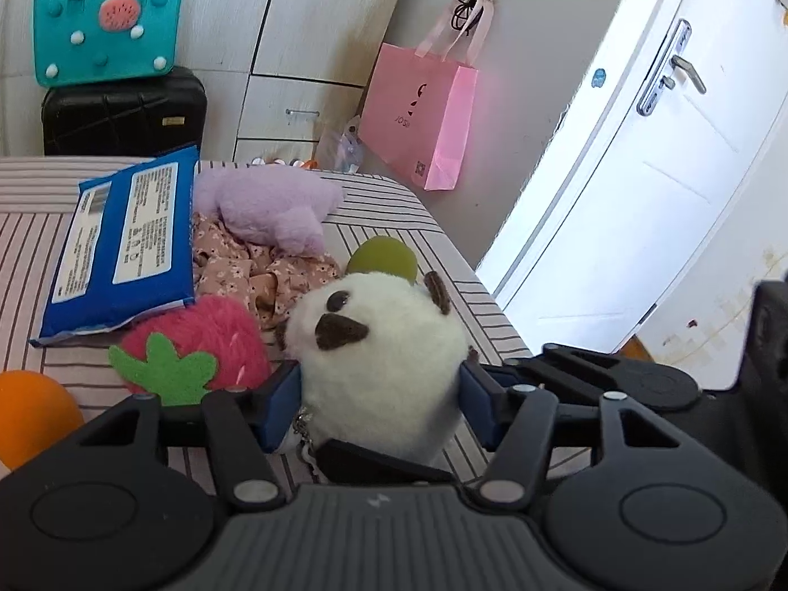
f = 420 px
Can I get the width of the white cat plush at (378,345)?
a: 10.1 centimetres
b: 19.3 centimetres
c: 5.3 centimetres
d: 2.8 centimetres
c
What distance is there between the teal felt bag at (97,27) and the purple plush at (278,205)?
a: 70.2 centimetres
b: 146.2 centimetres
a
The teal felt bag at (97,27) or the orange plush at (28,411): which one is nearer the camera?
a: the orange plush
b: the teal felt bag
a
